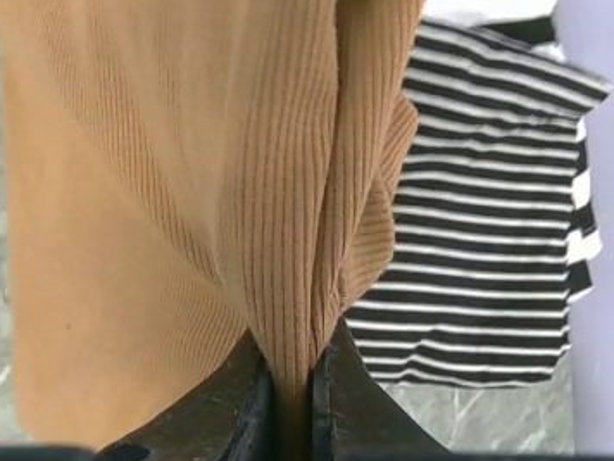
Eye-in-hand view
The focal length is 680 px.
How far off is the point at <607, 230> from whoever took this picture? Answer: 45.2 centimeters.
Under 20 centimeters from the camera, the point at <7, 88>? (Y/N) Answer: N
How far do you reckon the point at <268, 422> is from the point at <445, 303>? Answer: ~25.3 centimeters
